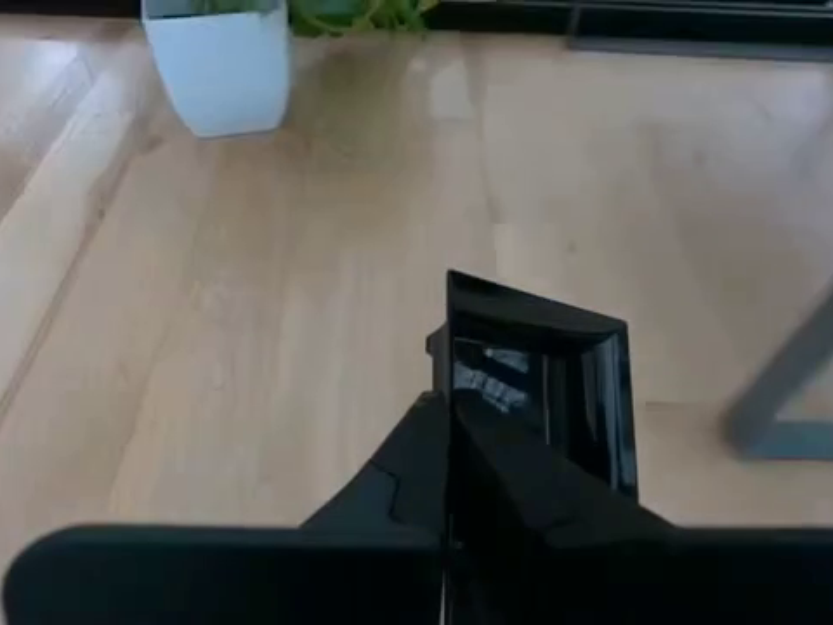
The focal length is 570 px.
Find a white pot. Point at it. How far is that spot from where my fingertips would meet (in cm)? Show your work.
Where the fingertips would meet: pixel (442, 412), depth ≈ 10.9 cm
White pot: pixel (221, 52), depth ≈ 26.1 cm
Forward = object depth − fingertip depth = 26.1 − 10.9 = 15.2 cm
Right of the fingertips ≈ -8.8 cm
Down from the fingertips ≈ -14.1 cm
Distance = √(forward² + right² + down²) = √(15.2² + (-8.8)² + (-14.1)²) = 22.5 cm
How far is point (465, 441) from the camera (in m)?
0.086
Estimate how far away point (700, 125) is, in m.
0.307
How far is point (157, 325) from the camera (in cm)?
21.1
